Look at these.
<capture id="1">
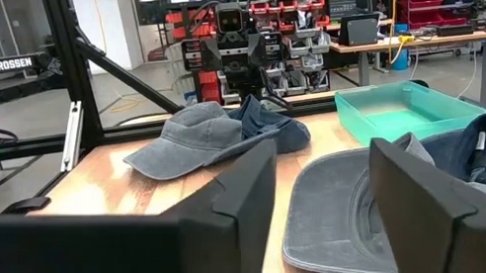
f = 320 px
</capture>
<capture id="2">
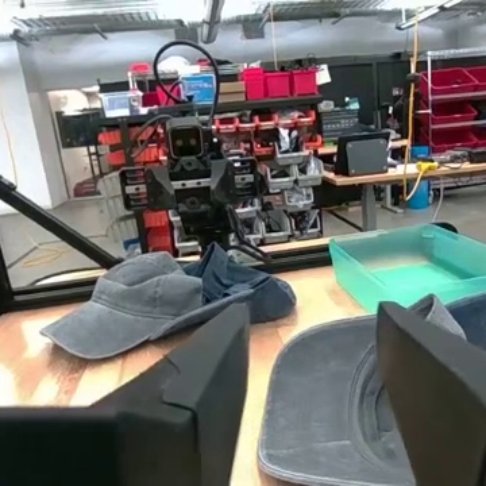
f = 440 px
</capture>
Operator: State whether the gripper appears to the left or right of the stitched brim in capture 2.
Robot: Left.
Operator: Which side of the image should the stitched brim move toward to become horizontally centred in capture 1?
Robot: Left.
